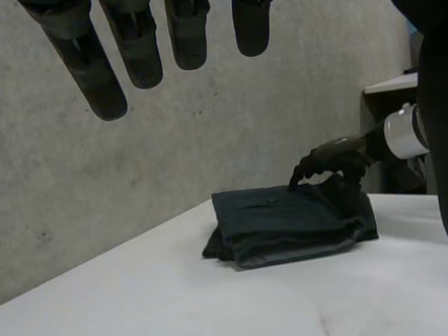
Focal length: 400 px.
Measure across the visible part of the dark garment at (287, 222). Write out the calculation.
Physical size ≈ 25.2 cm
Endpoints: (213, 234), (371, 209)
Size in the image = √((371 − 213)² + (234 − 209)²) = 160 px
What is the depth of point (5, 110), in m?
0.615
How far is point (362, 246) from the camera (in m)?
0.568
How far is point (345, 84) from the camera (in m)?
1.578
